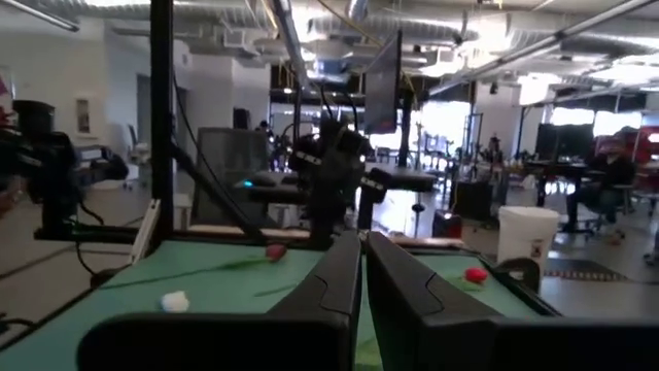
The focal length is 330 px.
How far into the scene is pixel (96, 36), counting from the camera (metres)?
Depth: 4.935m.
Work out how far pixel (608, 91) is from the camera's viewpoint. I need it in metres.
Around 4.730m.
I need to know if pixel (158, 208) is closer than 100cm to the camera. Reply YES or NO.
YES
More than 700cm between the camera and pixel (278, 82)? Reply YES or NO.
NO
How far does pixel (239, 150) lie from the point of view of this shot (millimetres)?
It's about 2210mm away.
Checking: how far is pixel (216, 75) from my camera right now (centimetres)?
About 515.4cm.
